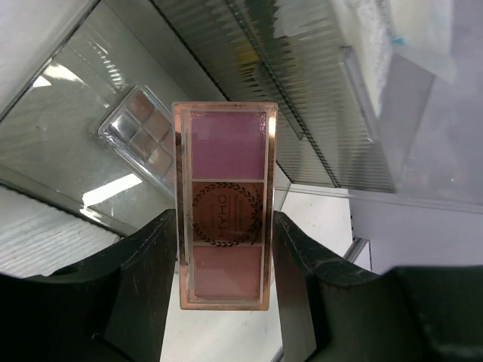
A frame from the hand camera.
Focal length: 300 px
Question: What's the forward offset of the pink palette at x=225, y=139 from the fingertips along the tool axis? (Unit: centimetres) Roughly is fine.
Answer: Something like 2 centimetres.

